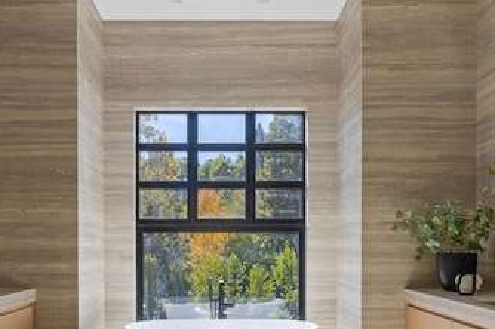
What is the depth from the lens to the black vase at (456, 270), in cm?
407.4
